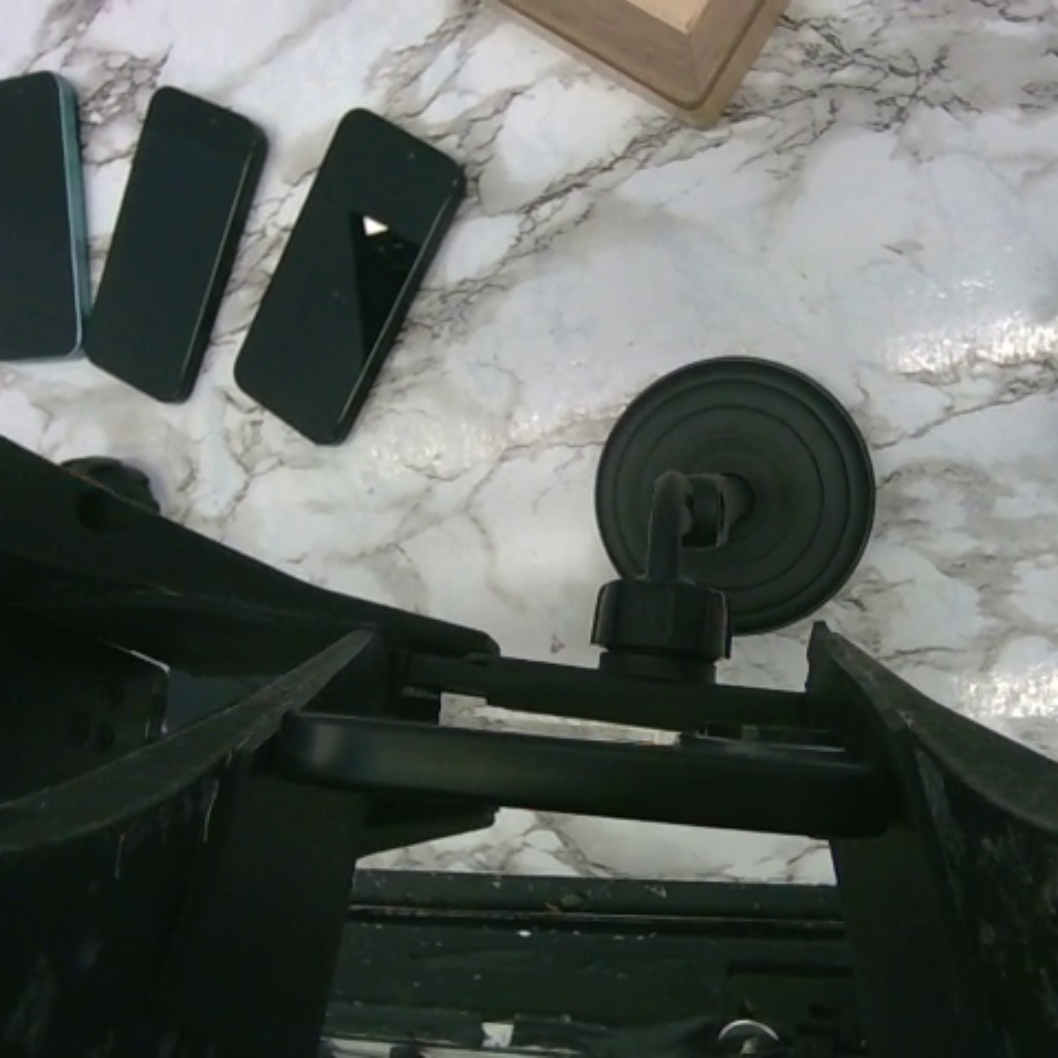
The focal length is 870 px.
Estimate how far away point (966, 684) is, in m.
0.341
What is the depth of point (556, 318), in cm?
38.1
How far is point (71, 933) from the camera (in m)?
0.064
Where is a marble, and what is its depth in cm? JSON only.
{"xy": [887, 225], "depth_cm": 33.8}
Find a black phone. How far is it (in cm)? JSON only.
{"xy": [384, 199], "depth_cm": 39.2}
